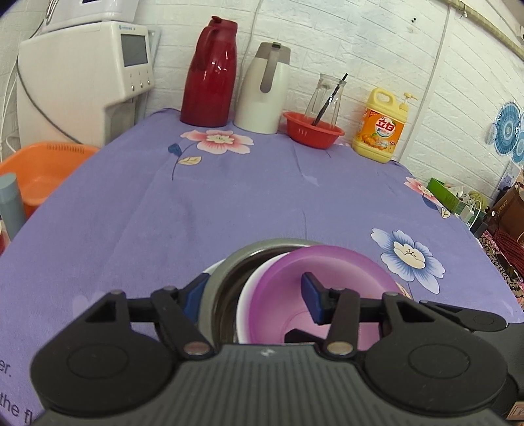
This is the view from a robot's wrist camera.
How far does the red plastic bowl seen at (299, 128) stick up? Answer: It's 6.0 cm tall.
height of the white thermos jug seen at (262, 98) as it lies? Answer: I'd say 23.1 cm.
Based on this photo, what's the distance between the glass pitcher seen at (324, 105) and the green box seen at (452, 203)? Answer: Around 67.0 cm, point to point.
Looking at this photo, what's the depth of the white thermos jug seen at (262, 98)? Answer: 57.7 cm.
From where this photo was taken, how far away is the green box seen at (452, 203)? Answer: The green box seen at (452, 203) sits about 79.5 cm away.
